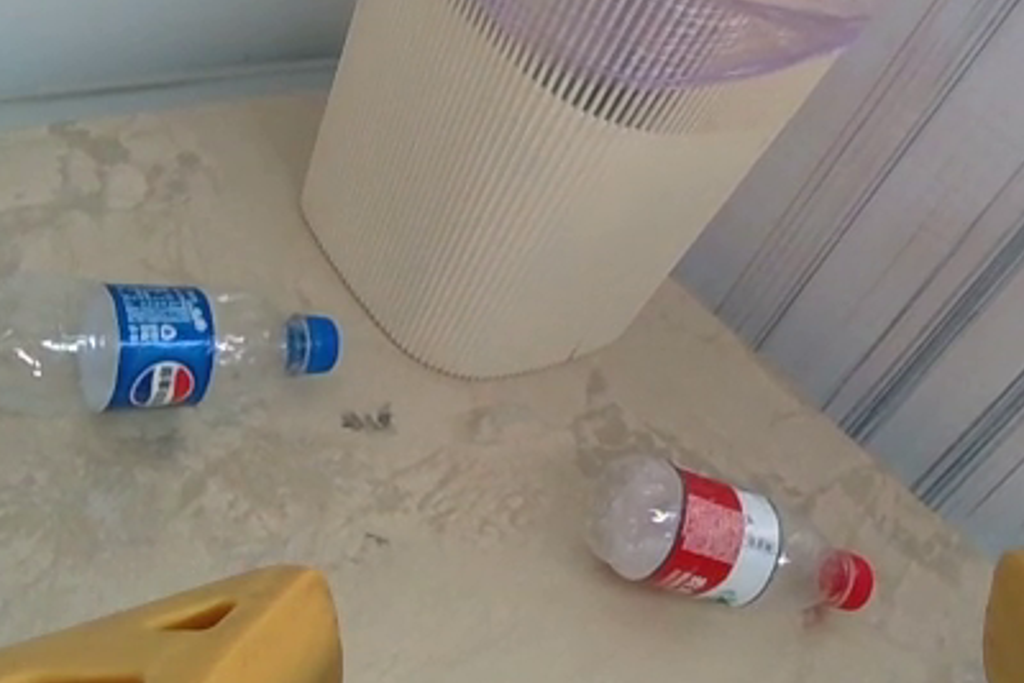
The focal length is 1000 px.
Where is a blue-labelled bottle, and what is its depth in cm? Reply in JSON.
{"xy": [67, 344], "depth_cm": 41.6}
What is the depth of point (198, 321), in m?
0.455
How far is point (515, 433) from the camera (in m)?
0.578
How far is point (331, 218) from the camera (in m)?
0.600
